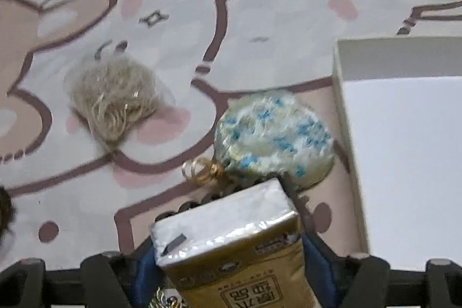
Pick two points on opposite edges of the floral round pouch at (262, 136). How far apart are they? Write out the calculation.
Real span ≈ 9.1 cm
Endpoints: (216, 129), (334, 149)
Span in the image = √((334 - 216)² + (149 - 129)²) = 120 px
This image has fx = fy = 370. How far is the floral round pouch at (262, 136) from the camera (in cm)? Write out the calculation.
Depth = focal length · real span / span in the image = 370 · 9.1 / 120 = 28.1 cm
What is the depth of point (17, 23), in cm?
46.2
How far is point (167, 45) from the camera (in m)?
0.38
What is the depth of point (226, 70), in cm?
35.4
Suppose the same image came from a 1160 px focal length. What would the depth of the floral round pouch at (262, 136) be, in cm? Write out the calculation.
Depth = focal length · real span / span in the image = 1160 · 9.1 / 120 = 88.0 cm
